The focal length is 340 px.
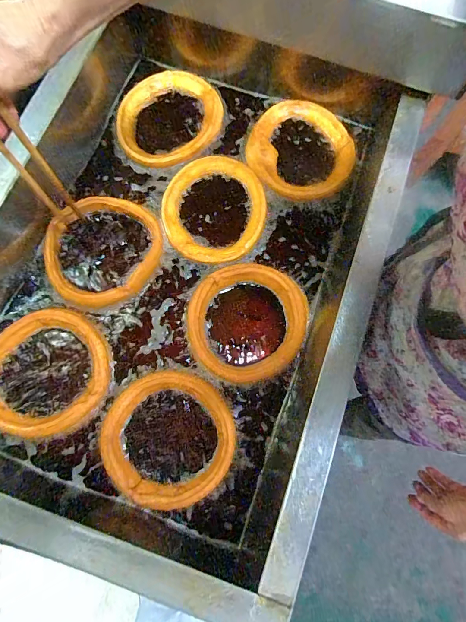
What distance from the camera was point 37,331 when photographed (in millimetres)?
532

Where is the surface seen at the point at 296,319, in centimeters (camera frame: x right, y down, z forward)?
(10.2, 1.4, 54.3)

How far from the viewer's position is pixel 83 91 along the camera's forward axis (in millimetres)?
626

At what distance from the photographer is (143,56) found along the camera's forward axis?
64.0cm

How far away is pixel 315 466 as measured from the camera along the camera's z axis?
1.328 feet

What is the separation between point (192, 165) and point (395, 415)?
59.5cm

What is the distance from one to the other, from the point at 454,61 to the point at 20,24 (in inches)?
21.19

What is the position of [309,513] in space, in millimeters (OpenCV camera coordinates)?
(90, 238, 397)

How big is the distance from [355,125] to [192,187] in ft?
1.090

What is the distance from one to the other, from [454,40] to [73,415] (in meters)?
0.748

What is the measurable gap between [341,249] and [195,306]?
270 millimetres

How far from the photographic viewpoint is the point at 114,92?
0.654m

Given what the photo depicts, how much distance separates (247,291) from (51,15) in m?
0.385

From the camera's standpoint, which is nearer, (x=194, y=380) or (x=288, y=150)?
(x=194, y=380)

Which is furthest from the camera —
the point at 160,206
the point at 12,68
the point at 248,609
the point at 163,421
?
the point at 160,206

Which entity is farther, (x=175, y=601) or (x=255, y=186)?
(x=255, y=186)

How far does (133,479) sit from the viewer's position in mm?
482

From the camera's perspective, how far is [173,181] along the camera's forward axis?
58.6cm

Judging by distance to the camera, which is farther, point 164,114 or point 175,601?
point 164,114

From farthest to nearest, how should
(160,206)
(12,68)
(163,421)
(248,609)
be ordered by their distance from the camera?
(160,206)
(163,421)
(248,609)
(12,68)

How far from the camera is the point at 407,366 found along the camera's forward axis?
19.13 inches

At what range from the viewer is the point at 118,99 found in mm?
650

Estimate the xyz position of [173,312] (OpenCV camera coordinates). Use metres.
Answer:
(-0.097, 0.002, 0.547)
